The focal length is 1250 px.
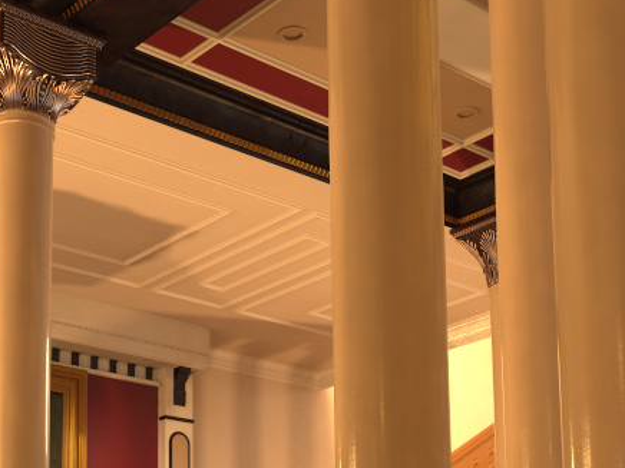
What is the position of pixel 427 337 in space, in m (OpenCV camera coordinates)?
(0.34, 0.30, 3.73)

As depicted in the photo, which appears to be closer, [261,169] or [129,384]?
[261,169]

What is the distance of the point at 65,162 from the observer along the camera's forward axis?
9706 mm

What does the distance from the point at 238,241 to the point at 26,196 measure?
178 inches

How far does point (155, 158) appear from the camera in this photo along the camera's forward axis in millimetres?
9679

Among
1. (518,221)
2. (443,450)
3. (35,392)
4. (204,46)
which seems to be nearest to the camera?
(443,450)

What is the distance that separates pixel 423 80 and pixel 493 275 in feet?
19.3

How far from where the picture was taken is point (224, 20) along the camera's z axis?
25.7 ft

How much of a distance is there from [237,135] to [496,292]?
2.45 m

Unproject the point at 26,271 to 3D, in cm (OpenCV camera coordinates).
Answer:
(-150, 19, 666)

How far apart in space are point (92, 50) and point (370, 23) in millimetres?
3488

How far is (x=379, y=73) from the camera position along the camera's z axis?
401 centimetres

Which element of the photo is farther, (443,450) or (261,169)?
(261,169)

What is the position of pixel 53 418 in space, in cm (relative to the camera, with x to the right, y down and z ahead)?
(-254, 178, 1221)

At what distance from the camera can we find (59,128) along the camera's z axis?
916cm

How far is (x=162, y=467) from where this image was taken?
1288 centimetres

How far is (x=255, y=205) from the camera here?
10.6m

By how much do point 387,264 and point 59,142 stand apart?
603 cm

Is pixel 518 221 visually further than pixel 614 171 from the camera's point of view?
Yes

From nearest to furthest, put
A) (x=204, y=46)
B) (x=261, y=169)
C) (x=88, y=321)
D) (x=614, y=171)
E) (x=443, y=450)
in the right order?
1. (x=614, y=171)
2. (x=443, y=450)
3. (x=204, y=46)
4. (x=261, y=169)
5. (x=88, y=321)

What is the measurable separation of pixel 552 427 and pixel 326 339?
32.3 feet

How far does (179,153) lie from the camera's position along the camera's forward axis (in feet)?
31.7

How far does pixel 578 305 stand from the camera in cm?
317
